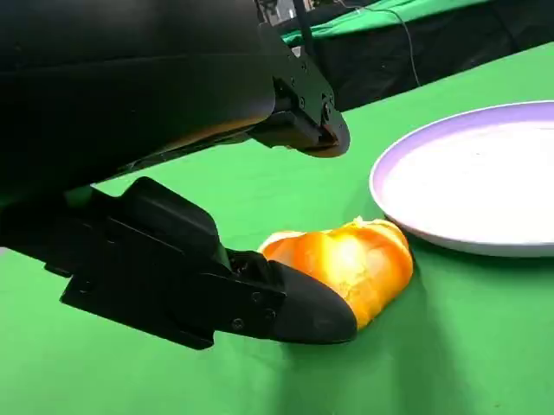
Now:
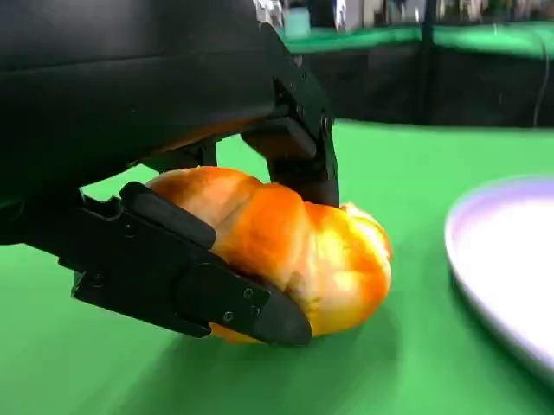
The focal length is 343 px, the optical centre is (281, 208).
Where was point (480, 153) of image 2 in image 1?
[381, 117]
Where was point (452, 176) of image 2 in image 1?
[366, 143]
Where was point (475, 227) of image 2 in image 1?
[390, 175]
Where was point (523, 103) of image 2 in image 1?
[402, 62]
